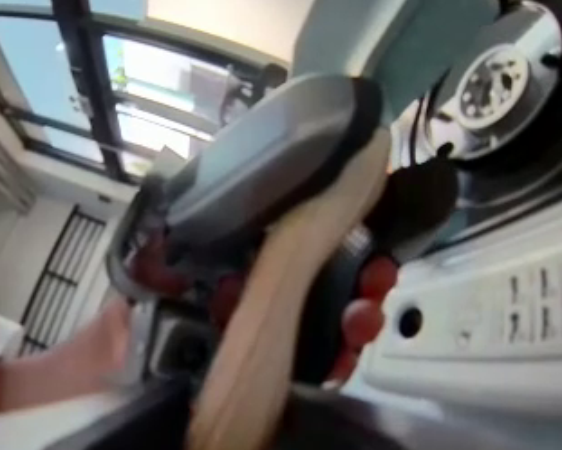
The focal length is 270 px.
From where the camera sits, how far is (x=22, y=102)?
245.9 centimetres

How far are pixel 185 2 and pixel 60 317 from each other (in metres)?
4.965

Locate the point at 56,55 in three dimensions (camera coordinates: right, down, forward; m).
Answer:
(-2.009, -1.701, 1.849)

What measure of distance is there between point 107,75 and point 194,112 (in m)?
0.875

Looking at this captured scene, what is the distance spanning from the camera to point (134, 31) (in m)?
1.606

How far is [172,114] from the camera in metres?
2.383

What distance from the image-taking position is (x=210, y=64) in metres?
1.818

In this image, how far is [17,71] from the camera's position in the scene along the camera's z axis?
6.597 feet

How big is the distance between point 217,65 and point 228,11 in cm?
40.0

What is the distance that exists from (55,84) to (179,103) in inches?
61.40

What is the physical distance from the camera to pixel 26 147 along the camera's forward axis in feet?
10.714

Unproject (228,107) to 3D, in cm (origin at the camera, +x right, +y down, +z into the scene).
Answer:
(-22.3, -54.0, 119.3)

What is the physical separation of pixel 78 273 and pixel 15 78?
3.338 metres

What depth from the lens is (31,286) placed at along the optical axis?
11.666 ft

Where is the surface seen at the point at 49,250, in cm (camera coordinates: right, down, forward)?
(-421.8, 39.4, 390.1)

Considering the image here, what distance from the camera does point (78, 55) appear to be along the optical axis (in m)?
1.748

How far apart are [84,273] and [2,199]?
2.463 meters

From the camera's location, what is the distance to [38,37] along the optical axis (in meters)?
1.649
